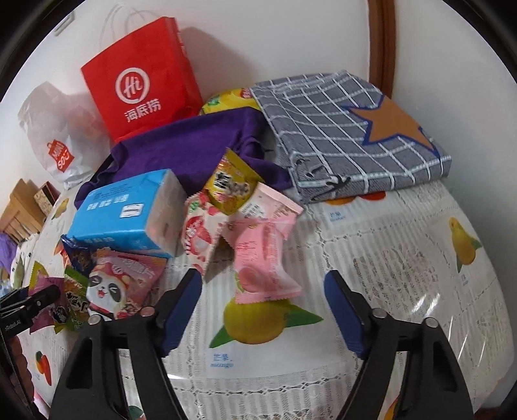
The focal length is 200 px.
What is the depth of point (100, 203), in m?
0.173
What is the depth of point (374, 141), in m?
0.241
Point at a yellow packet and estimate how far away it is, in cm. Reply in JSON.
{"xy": [232, 183], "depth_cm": 18.2}
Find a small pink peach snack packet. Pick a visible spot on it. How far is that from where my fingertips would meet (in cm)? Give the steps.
Where the fingertips would meet: at (264, 274), depth ≈ 12.9 cm
Small pink peach snack packet: at (261, 276), depth ≈ 14.6 cm
Forward = object depth - fingertip depth = 14.6 - 12.9 = 1.7 cm
Right of the fingertips ≈ -0.2 cm
Down from the fingertips ≈ 0.6 cm
Straight-line distance = √(forward² + right² + down²) = √(1.7² + (-0.2)² + 0.6²) = 1.8 cm
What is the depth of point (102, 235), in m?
0.151
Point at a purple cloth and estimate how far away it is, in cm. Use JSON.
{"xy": [191, 146], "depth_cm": 32.7}
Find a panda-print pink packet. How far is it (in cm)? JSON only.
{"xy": [121, 279], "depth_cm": 12.9}
